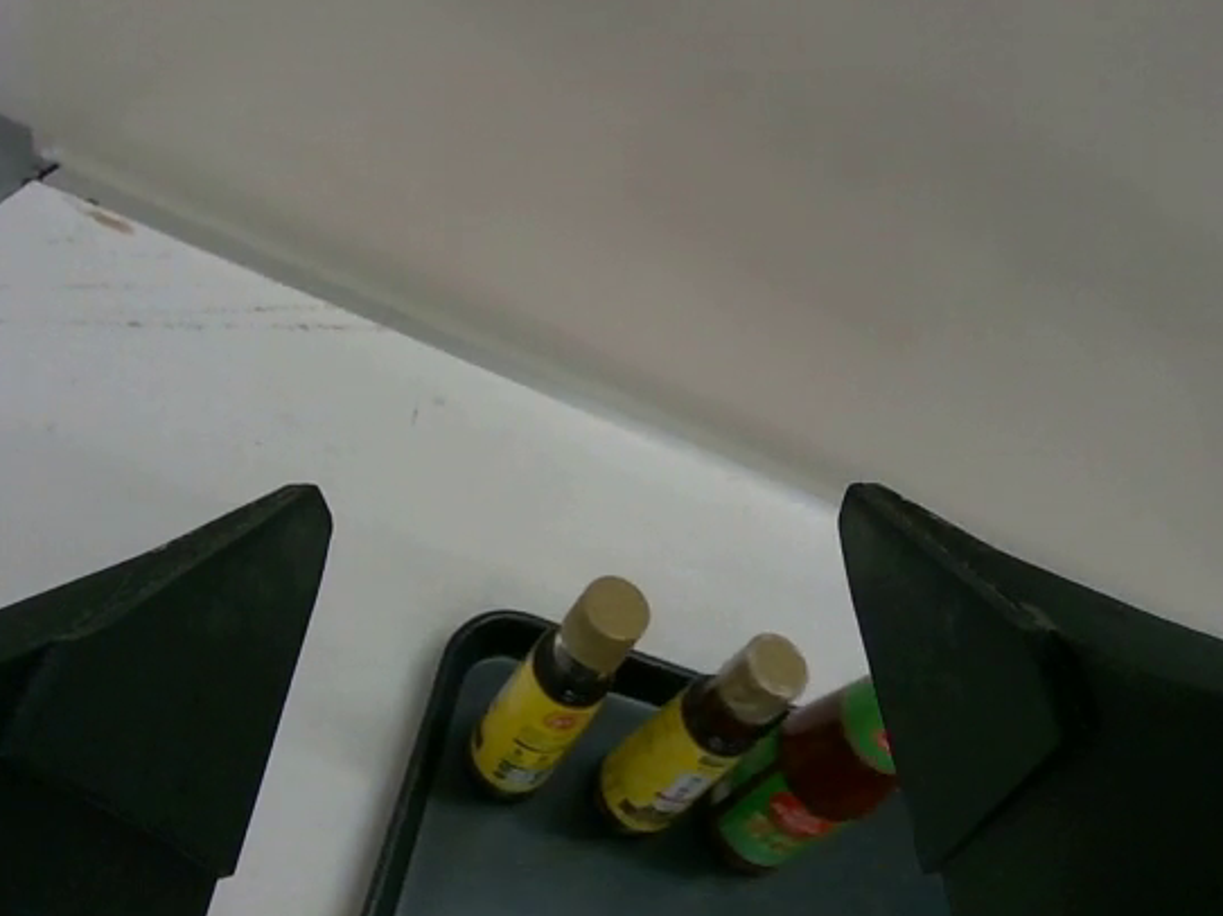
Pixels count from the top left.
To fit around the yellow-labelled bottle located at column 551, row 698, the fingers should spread 36 mm.
